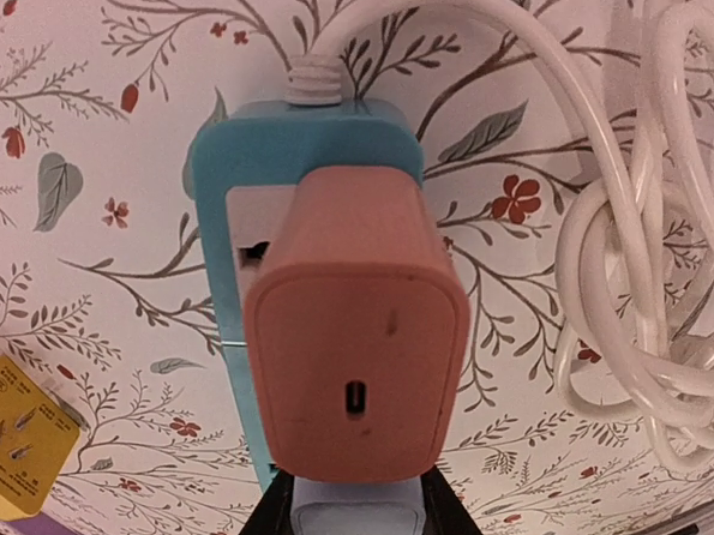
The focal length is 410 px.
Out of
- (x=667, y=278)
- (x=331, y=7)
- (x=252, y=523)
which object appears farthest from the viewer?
(x=667, y=278)

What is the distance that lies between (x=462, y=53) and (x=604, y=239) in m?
0.063

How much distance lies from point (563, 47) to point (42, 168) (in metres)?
0.163

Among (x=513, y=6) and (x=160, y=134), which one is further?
(x=160, y=134)

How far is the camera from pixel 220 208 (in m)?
0.082

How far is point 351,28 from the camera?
8.9 cm

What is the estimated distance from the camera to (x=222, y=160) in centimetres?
7.7

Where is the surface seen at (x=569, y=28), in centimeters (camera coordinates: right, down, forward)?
(5.9, -6.6, 9.0)

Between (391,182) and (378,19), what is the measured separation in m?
0.054

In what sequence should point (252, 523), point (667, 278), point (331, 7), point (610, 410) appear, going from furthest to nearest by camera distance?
point (610, 410)
point (667, 278)
point (331, 7)
point (252, 523)

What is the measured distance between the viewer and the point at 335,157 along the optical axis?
0.077 meters

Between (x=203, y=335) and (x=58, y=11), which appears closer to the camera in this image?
(x=58, y=11)

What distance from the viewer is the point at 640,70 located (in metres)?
0.090

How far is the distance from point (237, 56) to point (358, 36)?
3.2 centimetres

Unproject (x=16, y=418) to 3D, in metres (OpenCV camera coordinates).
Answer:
(-0.160, 0.070, 0.137)

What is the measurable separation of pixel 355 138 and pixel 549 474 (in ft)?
0.669

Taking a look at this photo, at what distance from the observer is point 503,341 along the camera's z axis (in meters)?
0.140

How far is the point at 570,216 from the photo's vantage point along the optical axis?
10.2 cm

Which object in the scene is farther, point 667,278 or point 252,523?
point 667,278

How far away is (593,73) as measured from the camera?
95 mm

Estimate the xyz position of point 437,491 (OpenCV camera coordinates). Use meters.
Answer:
(0.017, 0.047, 0.077)

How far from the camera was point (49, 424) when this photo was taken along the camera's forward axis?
15.3 centimetres

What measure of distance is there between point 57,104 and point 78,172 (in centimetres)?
2.4
